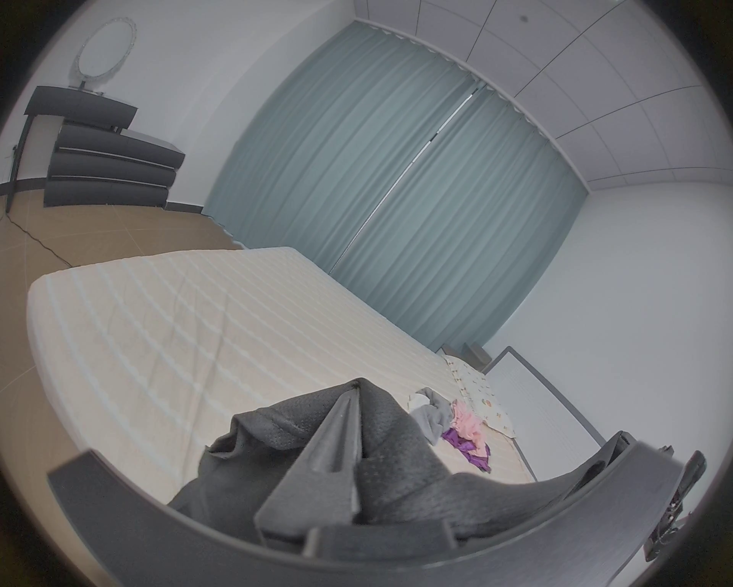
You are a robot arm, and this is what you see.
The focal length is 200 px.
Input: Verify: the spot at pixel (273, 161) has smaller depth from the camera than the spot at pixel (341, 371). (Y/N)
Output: N.
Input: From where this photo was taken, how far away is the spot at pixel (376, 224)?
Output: 5.4 feet.
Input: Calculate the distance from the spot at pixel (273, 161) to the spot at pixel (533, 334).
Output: 9.2 feet.
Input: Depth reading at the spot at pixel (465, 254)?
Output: 5.4 feet.
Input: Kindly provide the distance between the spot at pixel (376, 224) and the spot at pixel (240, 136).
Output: 5.6 feet.
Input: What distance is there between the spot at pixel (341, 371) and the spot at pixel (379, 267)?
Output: 4.0 feet.
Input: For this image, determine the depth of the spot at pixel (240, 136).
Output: 4.8 feet.
